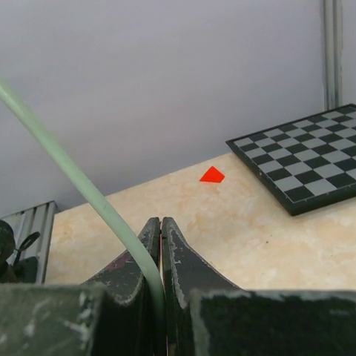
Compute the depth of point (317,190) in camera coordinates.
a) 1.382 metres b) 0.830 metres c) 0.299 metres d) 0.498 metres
d
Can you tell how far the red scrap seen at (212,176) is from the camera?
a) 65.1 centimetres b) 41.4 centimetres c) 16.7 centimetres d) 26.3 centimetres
a
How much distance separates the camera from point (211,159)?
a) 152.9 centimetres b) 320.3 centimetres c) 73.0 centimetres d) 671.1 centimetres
c
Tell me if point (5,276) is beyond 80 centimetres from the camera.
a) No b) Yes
a
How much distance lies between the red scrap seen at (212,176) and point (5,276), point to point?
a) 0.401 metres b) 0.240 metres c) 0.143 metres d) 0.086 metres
a
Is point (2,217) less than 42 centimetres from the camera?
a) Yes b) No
b
